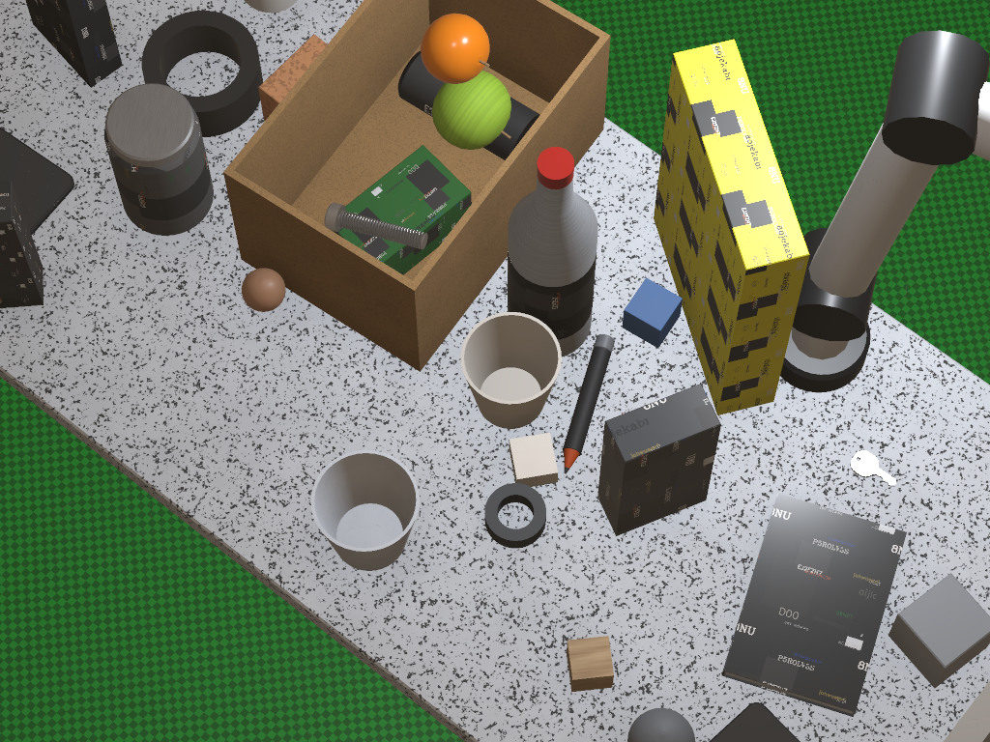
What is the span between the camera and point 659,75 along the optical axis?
3.552 metres

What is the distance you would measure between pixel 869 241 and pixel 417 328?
410 mm

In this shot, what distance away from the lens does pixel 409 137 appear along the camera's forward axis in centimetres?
245.4

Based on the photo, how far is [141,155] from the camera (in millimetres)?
2285

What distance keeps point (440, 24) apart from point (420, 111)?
0.172 metres

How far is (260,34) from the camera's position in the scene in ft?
8.210

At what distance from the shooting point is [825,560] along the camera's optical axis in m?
2.272

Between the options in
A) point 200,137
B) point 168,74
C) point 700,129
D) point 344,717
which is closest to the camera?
point 700,129

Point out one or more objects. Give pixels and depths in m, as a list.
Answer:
- book [814, 605]: 2.256 m
- block [534, 460]: 2.301 m

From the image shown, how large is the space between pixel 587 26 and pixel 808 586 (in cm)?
52.6

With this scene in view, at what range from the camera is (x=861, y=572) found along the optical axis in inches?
89.27

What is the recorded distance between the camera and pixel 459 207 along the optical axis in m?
2.374

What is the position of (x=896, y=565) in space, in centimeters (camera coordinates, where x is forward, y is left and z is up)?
(227.0, -34.7, -16.8)

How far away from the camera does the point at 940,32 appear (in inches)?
75.58

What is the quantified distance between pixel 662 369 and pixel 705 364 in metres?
0.042

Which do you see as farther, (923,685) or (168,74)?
(168,74)

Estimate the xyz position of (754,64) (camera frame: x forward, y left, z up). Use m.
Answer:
(3.558, -0.352, 0.416)

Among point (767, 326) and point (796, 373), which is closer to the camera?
point (767, 326)
